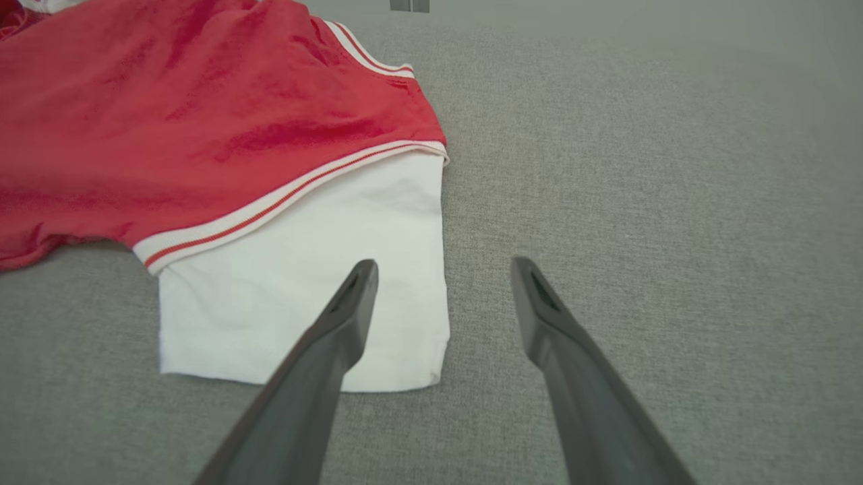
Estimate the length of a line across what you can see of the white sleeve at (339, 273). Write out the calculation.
True size ~ 13.5 cm
Edges: (158, 279), (444, 270)
Size in pixels = sqrt((444 - 158)**2 + (279 - 270)**2) = 286 px
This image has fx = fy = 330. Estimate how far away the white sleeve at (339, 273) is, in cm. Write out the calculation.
Distance = focal length * true size / size in pixels = 330 * 13.5 / 286 = 15.6 cm
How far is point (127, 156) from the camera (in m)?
0.20
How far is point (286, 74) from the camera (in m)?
0.20
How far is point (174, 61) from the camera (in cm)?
22.5
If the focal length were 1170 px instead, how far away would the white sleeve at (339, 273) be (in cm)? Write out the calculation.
Distance = focal length * true size / size in pixels = 1170 * 13.5 / 286 = 55.2 cm
